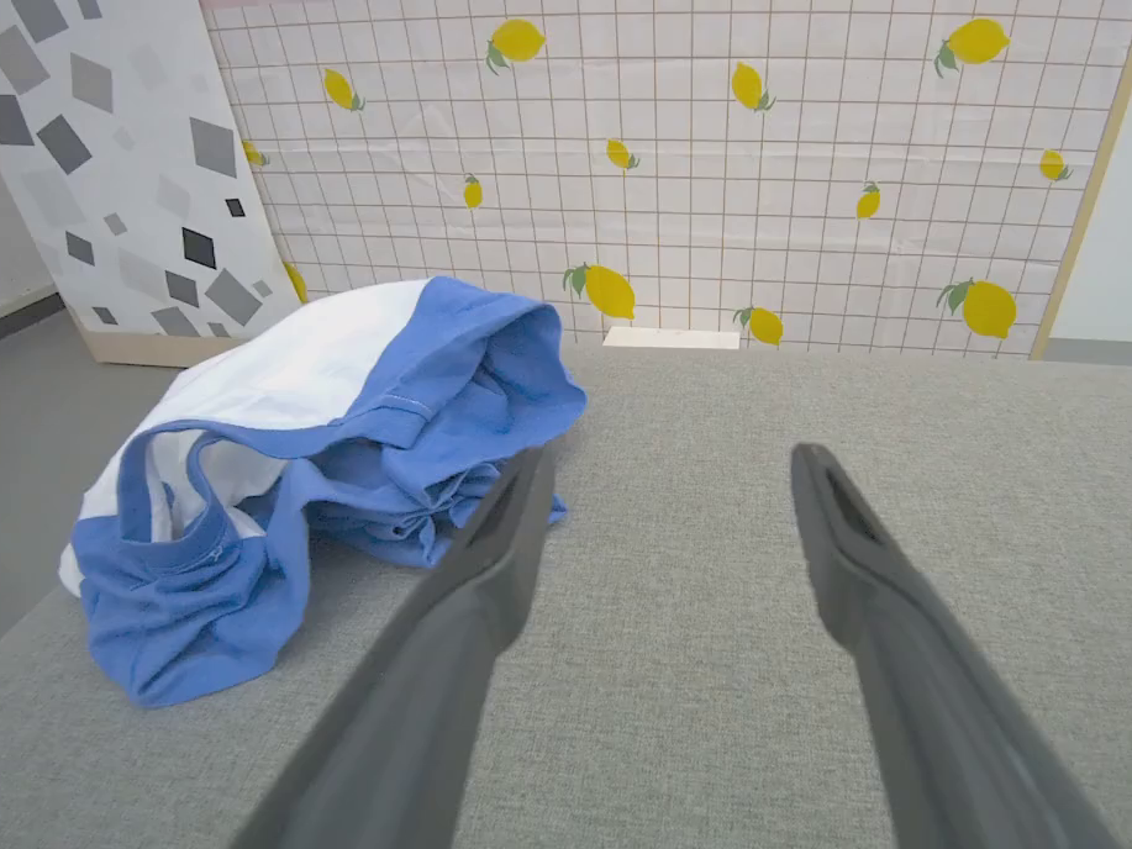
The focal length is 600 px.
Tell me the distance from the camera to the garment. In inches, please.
11.3 inches.
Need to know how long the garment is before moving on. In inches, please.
10.1 inches.
